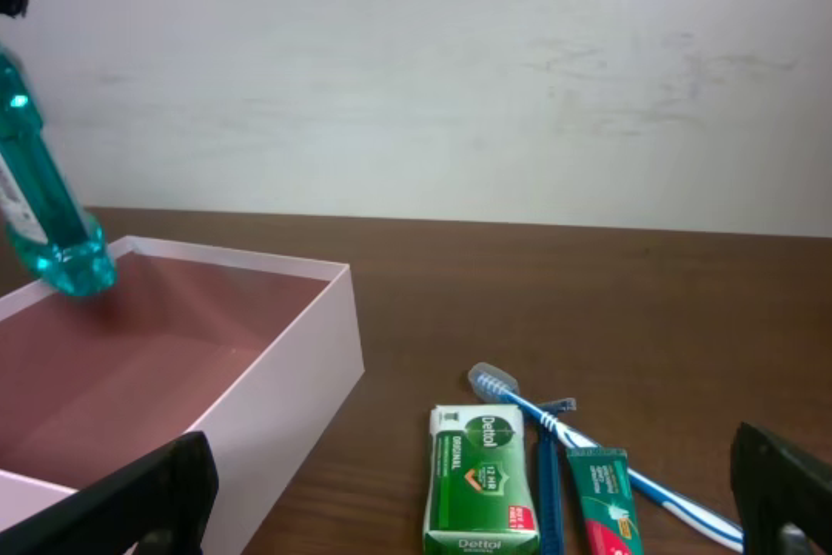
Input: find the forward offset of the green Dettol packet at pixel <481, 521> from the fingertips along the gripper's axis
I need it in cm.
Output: Approx. 9.5 cm
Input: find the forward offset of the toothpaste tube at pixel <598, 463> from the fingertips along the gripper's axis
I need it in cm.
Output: Approx. 14.0 cm
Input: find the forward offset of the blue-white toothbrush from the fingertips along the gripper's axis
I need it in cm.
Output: Approx. 20.1 cm
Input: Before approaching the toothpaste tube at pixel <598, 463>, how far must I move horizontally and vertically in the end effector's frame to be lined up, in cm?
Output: 8.0 cm right, then 14.1 cm down
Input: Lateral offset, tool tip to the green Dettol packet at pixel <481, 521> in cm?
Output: 1.2 cm right
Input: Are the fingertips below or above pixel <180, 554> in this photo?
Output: Above
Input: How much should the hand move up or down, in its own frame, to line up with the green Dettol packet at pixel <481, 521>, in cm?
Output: 13.4 cm down
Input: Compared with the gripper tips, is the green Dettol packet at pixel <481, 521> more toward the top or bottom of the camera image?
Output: Bottom
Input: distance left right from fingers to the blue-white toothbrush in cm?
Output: 2.6 cm right
